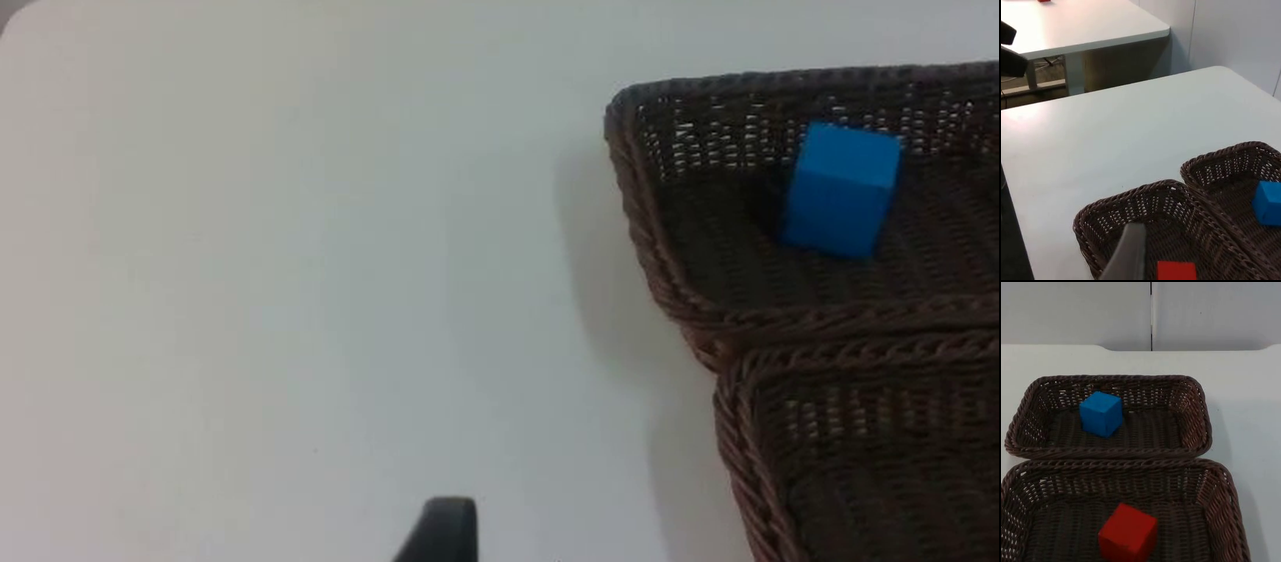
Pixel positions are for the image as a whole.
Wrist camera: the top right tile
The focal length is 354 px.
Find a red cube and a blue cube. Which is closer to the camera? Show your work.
Red cube: at (1176, 271), depth: about 45.3 cm
Blue cube: at (1276, 203), depth: about 54.1 cm
Compare the depths: 45.3 < 54.1
Closer to the camera: red cube
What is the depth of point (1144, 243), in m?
0.101
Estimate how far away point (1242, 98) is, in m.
0.927
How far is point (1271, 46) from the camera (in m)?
0.898
